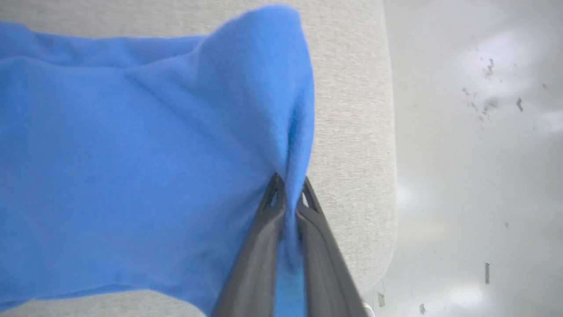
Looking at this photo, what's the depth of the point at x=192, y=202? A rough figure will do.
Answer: 13 centimeters
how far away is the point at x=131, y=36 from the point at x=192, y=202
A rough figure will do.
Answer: 13 centimeters
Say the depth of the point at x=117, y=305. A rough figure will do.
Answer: 15 centimeters
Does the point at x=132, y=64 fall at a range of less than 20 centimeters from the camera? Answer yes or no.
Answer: Yes
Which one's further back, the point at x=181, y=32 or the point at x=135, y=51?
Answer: The point at x=181, y=32
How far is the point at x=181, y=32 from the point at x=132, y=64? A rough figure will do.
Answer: 5 centimeters
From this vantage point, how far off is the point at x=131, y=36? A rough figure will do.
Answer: 15 centimeters
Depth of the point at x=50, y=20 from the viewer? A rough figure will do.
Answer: 13 centimeters
